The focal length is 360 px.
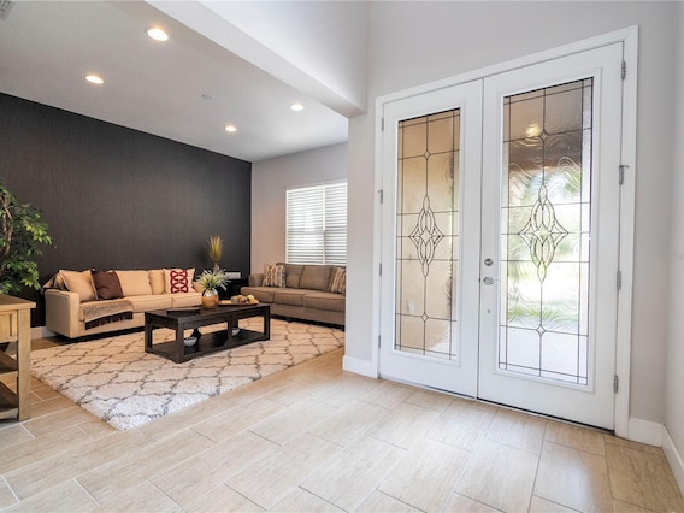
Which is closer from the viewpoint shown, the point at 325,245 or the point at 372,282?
the point at 372,282

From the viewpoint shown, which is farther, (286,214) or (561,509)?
(286,214)

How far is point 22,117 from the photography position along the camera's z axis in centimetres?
428

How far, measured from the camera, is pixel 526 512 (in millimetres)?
1597

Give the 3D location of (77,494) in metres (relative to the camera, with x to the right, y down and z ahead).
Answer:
(-1.22, 1.09, 1.61)

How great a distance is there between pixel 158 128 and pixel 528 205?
5.21m

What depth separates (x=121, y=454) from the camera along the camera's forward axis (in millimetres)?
1933

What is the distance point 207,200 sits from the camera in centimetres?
660

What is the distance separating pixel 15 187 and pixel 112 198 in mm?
1146

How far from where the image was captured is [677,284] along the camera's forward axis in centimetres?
199

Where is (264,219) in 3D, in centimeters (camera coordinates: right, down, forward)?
(-160, -76, 732)

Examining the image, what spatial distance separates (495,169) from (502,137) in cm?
23

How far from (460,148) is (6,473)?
3.40 metres

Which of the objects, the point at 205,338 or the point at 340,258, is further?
the point at 340,258

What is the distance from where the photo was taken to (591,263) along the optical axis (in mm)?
2341

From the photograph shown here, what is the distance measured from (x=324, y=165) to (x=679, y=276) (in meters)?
5.31

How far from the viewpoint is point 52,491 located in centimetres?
162

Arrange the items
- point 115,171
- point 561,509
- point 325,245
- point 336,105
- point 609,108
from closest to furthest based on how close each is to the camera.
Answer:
point 561,509, point 609,108, point 336,105, point 115,171, point 325,245

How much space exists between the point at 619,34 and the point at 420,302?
215cm

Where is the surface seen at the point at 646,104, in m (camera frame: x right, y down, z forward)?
(1.78, -0.90, 2.18)

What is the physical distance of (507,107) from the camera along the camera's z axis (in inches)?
104

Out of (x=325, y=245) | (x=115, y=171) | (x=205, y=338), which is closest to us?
(x=205, y=338)

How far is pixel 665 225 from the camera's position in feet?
7.00
